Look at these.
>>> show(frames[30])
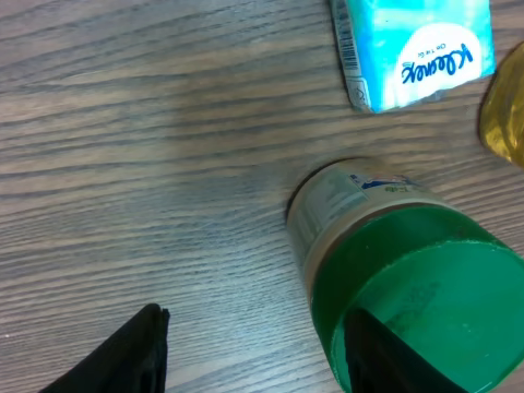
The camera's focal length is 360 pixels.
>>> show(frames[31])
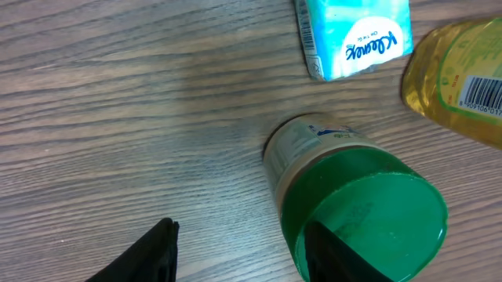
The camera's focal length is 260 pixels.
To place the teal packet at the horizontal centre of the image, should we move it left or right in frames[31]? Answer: Left.
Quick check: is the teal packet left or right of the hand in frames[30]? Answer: Right.
